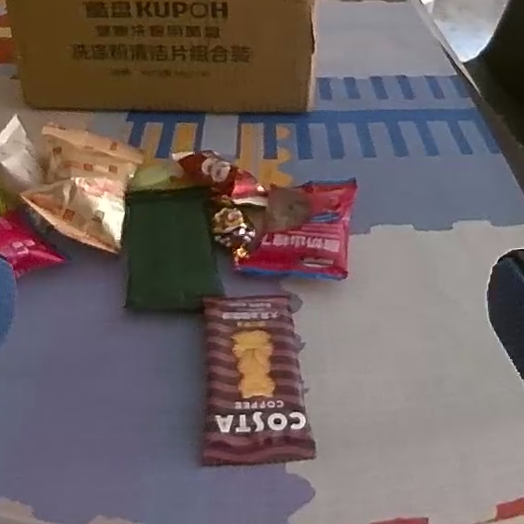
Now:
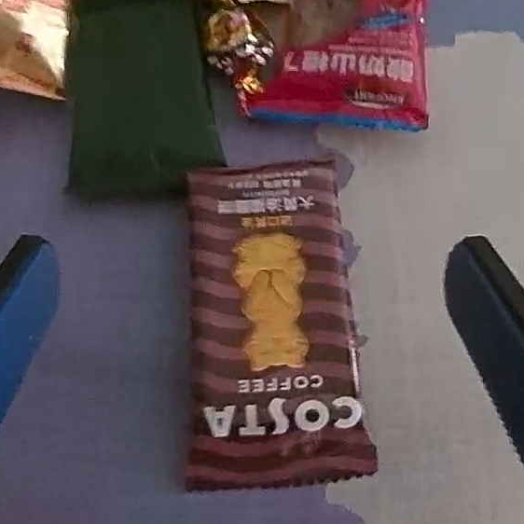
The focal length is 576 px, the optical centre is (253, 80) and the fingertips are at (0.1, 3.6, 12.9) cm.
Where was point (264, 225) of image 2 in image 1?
[249, 326]
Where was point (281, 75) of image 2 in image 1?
[259, 247]
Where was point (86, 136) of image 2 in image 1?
[136, 278]
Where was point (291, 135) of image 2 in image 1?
[264, 282]
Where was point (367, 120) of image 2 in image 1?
[311, 274]
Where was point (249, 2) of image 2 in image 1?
[241, 204]
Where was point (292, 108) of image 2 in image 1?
[265, 267]
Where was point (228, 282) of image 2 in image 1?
[229, 353]
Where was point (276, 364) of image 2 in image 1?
[256, 394]
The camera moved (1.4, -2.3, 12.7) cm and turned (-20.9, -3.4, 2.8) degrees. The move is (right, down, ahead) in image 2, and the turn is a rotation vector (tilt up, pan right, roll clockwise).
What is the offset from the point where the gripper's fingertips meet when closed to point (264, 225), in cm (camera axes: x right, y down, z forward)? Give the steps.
In image 1: (249, 326)
Lens distortion: too large to triangulate
Depth by eye: about 15.5 cm
Right of the camera = (x - centre x) * depth / focal length = (264 - 253) * 15.5 / 576 = 0.3 cm
Down from the camera = (y - centre y) * depth / focal length = (225 - 80) * 15.5 / 576 = 3.9 cm
Offset = (right, down, depth) - fingertips = (0.3, 3.9, 15.5) - (0.1, 3.6, 12.9) = (0.2, 0.3, 2.6) cm
Would closing now pinch that exact spot? no
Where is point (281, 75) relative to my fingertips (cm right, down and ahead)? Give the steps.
In image 1: (259, 247)
Lens distortion: too large to triangulate
Depth by eye: about 18.8 cm
Right of the camera = (x - centre x) * depth / focal length = (281 - 253) * 18.8 / 576 = 0.9 cm
Down from the camera = (y - centre y) * depth / focal length = (75 - 80) * 18.8 / 576 = -0.2 cm
Offset = (right, down, depth) - fingertips = (0.9, -0.2, 18.8) - (0.1, 3.6, 12.9) = (0.8, -3.8, 5.9) cm
Would closing now pinch that exact spot? no
